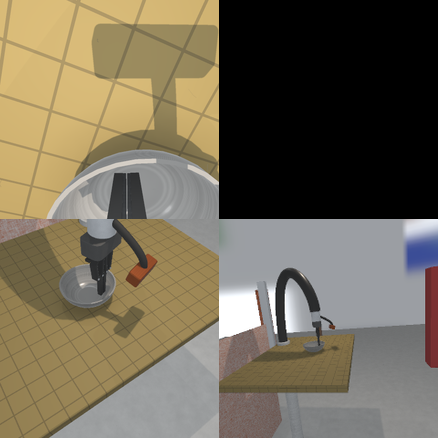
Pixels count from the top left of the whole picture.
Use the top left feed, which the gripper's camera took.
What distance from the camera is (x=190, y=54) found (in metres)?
0.102

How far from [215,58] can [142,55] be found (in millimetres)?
55

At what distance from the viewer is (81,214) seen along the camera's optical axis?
0.440ft

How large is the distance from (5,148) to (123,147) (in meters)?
0.097

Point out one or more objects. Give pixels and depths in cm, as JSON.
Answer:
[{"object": "bowl", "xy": [162, 193], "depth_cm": 13.9}]

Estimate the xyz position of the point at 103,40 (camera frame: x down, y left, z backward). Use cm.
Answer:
(-4.7, 0.3, -10.3)

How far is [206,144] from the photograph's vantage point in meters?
0.124

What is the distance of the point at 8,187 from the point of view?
14.9cm

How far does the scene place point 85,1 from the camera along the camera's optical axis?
3.80 inches

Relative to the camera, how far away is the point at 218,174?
13.4 centimetres

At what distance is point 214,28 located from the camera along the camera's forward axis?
95 millimetres

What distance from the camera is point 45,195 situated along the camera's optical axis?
0.492ft

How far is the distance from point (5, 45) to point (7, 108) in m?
0.045

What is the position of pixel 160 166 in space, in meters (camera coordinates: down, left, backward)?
(0.051, -0.047, -0.129)

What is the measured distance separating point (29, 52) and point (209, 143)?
0.159m
